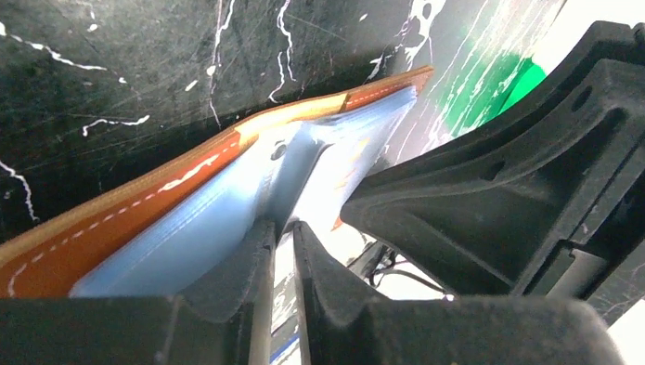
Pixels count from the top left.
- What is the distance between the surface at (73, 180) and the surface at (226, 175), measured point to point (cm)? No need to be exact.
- 4 cm
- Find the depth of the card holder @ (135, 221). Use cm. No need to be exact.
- 8 cm
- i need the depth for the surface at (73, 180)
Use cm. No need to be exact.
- 7 cm
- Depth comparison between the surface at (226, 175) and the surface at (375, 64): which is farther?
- the surface at (375, 64)
